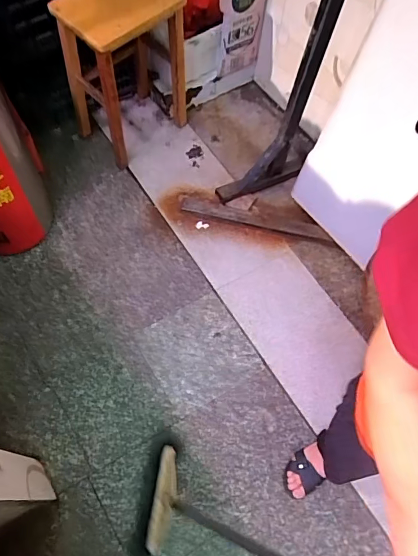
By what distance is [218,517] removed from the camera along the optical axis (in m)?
0.999

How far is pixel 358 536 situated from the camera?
100.2 centimetres

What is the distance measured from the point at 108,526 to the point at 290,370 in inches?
26.13

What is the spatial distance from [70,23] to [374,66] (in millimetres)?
758

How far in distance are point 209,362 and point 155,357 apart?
0.160 meters

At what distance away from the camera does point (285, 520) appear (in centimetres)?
100.8

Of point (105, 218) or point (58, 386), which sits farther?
point (105, 218)

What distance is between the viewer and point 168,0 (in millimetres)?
1164

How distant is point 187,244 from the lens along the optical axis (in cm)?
139.0

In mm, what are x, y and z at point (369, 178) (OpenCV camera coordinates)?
(429, -256, 1212)

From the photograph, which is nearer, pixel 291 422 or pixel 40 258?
pixel 291 422

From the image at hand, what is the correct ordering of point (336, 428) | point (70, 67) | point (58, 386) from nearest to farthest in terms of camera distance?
1. point (336, 428)
2. point (58, 386)
3. point (70, 67)

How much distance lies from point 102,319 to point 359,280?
804 mm

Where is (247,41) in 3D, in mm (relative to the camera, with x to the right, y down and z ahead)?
(114, -740, 1456)

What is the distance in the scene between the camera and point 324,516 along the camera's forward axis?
102.1 centimetres

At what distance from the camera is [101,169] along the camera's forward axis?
58.87 inches

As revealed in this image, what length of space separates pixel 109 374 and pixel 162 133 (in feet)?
2.934

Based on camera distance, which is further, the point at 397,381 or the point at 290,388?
the point at 290,388

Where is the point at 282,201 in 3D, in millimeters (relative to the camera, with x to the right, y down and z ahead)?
(235, -238, 1430)

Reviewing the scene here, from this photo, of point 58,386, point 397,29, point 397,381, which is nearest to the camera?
point 397,381

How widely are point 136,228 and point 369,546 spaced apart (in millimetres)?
1132

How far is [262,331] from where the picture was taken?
1.258 metres

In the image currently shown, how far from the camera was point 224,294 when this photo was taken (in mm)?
1315
